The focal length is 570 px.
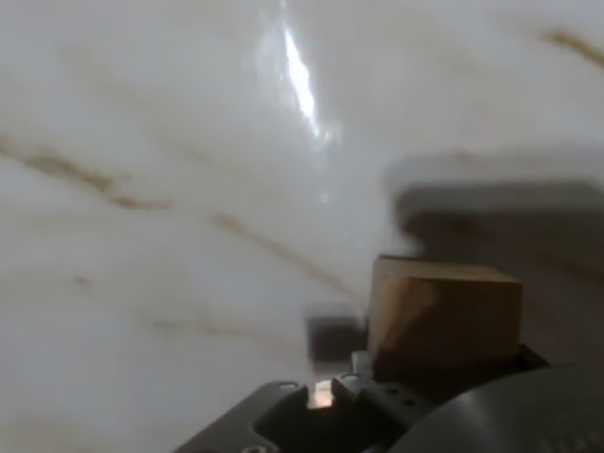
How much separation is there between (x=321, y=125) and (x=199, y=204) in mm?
69

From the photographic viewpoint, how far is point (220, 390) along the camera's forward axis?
0.950 feet

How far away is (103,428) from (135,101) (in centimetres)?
16.5

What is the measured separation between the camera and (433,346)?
165mm

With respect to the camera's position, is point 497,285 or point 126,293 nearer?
point 497,285

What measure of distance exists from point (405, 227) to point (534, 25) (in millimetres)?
107

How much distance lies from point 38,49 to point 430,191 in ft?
0.63

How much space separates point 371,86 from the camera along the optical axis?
10.20 inches

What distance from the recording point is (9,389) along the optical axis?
0.30 metres

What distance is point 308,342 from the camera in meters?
0.28

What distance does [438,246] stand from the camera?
0.879ft

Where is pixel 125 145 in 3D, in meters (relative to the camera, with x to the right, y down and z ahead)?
(-0.082, -0.038, 0.272)

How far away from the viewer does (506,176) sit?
0.855 feet

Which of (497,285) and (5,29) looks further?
(5,29)

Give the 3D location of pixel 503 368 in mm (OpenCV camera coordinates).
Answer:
(59, 42, 164)

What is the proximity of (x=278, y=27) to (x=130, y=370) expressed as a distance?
181mm

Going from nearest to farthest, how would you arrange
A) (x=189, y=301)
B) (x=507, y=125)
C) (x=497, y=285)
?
(x=497, y=285) → (x=507, y=125) → (x=189, y=301)

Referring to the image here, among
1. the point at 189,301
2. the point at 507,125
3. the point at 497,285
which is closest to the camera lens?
the point at 497,285

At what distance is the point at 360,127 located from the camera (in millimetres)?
262

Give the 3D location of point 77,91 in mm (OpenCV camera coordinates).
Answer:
(-102, -62, 270)

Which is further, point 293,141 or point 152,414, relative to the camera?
point 152,414

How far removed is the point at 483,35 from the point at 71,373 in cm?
25.7

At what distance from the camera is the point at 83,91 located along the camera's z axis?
0.27m
